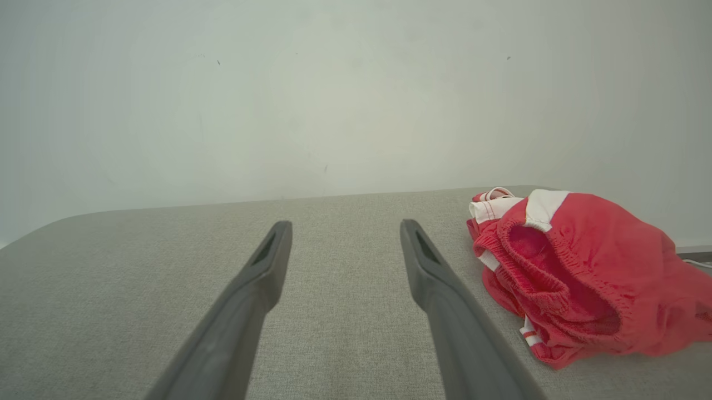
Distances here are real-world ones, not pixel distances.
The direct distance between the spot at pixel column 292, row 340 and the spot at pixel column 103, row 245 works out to 361mm.
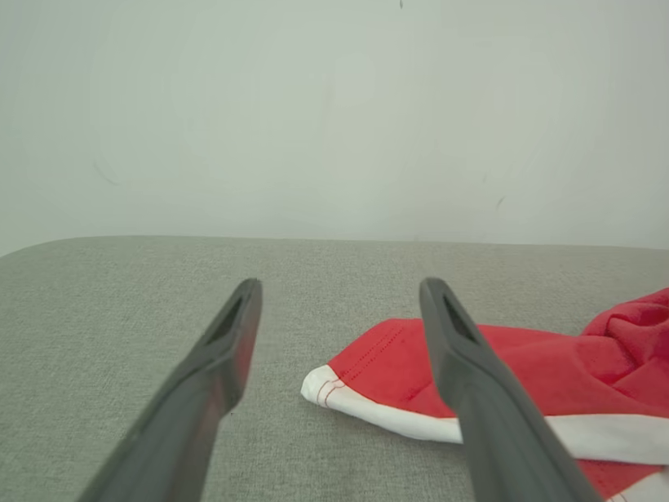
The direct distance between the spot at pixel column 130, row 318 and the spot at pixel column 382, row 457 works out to 207mm.
